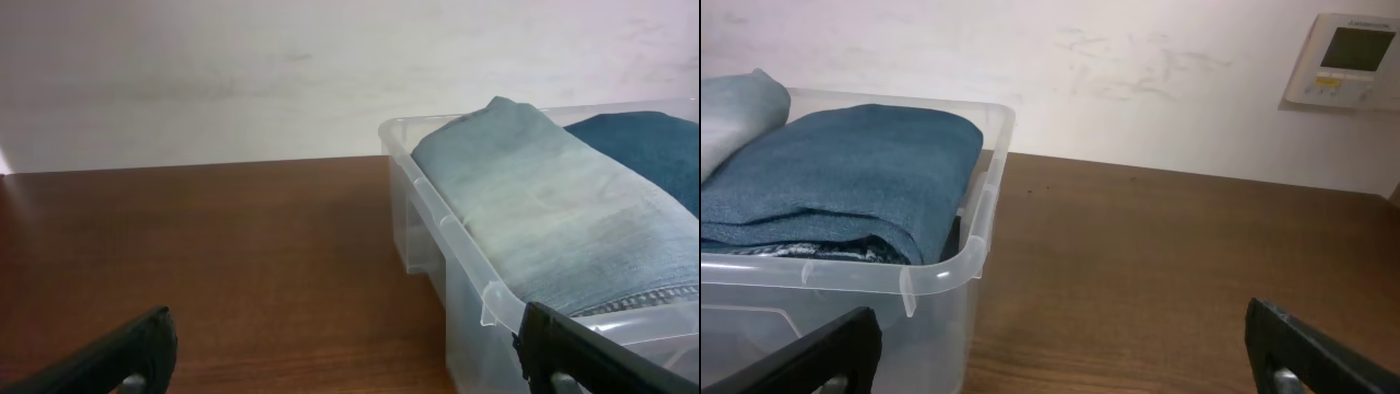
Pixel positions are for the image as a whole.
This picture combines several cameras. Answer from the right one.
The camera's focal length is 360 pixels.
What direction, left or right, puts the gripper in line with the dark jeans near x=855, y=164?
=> From what I can see, left.
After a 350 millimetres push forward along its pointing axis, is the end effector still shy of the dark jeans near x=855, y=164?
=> No.
